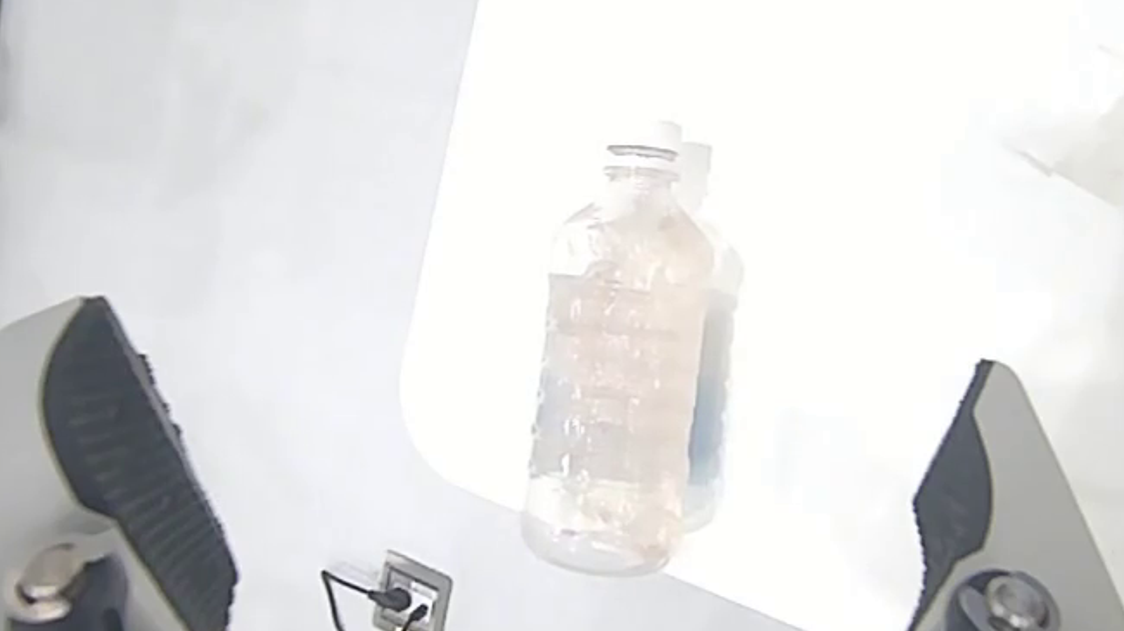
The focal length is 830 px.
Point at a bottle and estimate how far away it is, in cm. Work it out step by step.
Pixel: (630, 260)
Edge pixels: (596, 570), (647, 134)
Size in pixels = √((647 - 596)² + (570 - 134)²) = 439 px
Actual size ≈ 17.8 cm
Depth = focal length × actual size / size in pixels = 830 × 17.8 / 439 = 33.7 cm
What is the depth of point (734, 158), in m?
0.351
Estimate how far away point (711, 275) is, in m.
0.341
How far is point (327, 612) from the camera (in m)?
1.229
